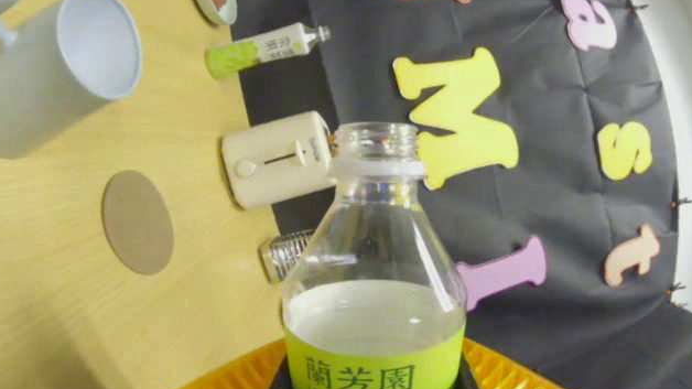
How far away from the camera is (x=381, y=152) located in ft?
0.364

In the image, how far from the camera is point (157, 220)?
14.33 inches

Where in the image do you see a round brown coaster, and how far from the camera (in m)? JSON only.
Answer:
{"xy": [138, 222], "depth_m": 0.327}

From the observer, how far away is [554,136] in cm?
84.9

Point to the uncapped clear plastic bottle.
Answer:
(372, 326)

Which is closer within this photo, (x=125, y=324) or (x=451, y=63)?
(x=125, y=324)

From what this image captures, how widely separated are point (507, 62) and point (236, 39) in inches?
27.29

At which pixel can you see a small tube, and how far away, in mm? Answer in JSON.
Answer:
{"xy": [265, 52], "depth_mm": 539}

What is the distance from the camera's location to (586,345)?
0.844 m

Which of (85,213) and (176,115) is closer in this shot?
(85,213)

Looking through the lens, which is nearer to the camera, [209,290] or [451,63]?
[209,290]

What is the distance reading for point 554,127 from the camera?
33.31 inches

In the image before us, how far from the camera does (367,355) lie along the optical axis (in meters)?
0.094

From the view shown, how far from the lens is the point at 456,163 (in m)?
0.850

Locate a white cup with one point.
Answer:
(45, 72)

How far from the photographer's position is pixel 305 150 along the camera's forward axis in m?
0.505

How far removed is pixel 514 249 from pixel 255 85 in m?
0.817

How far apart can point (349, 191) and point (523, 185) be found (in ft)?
2.946

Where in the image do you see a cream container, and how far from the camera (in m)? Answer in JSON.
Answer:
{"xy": [278, 158], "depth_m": 0.507}

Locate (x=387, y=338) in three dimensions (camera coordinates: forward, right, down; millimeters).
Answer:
(95, 11, 48)

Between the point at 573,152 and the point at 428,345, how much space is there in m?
0.999

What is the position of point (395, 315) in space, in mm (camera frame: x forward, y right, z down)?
(98, 14, 41)
